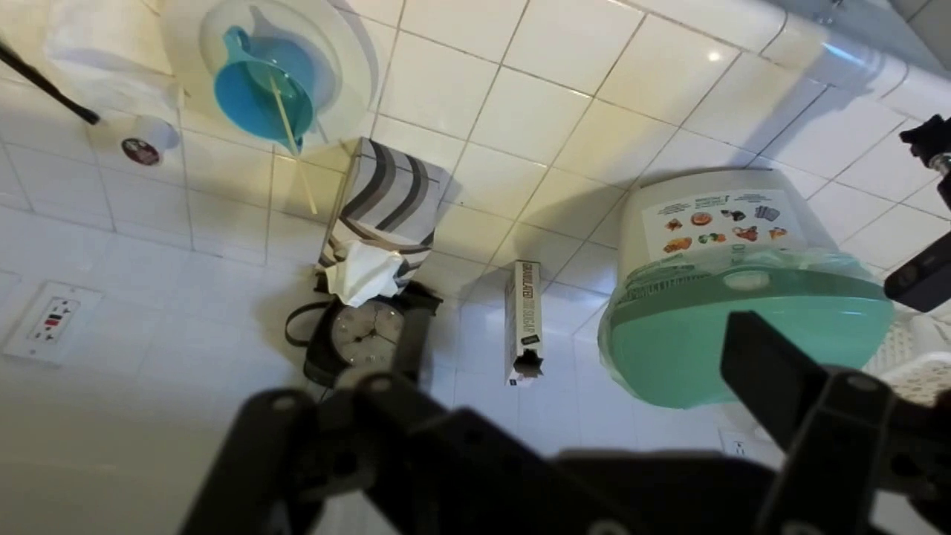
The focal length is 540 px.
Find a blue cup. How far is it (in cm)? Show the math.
Position in the image: (265, 56)
Opposite edges: (254, 134), (278, 37)
Span in the image = √((278 − 254)² + (134 − 37)²) = 100 px
True span ≈ 10.2 cm
Depth = focal length × true span / span in the image = 540 × 10.2 / 100 = 55.1 cm
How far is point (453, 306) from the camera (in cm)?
97.0
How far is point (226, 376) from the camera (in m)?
0.781
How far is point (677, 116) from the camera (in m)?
0.622
